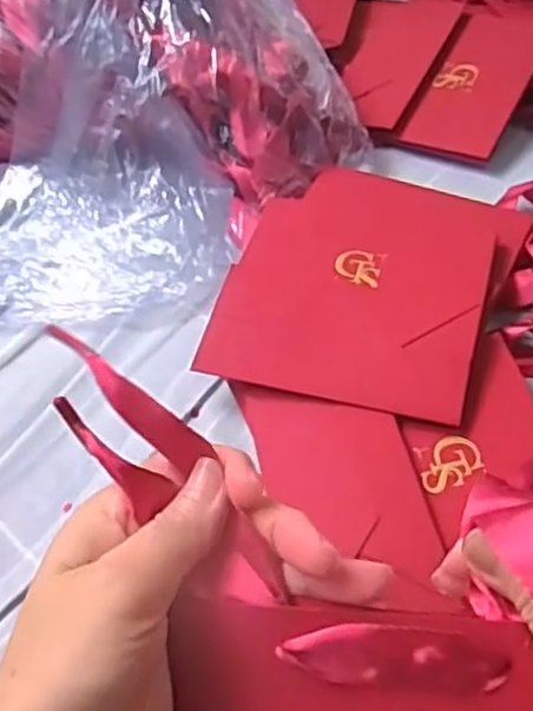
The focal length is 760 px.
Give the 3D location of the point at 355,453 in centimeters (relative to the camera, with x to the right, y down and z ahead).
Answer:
(4.3, 4.7, 36.6)

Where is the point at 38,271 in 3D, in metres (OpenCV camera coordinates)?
(-0.147, -0.054, 0.485)

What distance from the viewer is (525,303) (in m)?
0.44

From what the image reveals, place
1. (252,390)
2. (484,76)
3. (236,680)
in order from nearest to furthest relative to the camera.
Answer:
(236,680) → (252,390) → (484,76)

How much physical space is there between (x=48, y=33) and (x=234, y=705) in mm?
417

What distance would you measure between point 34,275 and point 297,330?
18.6cm

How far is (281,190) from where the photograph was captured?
490 millimetres

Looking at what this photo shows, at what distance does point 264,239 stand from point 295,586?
256 mm

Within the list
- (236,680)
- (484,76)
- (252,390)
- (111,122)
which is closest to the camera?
(236,680)

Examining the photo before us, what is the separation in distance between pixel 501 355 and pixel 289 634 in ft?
0.71

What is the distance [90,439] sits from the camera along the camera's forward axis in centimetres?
24.0

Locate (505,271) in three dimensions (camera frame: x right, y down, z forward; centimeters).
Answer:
(13.5, -4.7, 43.2)

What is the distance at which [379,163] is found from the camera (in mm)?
559

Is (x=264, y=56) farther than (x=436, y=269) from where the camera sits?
Yes

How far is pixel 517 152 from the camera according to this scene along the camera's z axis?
55.5 centimetres

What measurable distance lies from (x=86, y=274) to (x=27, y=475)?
14.8 cm

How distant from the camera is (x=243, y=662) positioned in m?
0.23

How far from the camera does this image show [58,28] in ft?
1.56

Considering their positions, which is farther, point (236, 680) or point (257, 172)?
point (257, 172)

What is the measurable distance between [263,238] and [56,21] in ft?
0.63

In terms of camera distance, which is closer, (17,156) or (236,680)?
(236,680)

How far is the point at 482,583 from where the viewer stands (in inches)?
9.31

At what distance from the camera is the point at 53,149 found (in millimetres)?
512
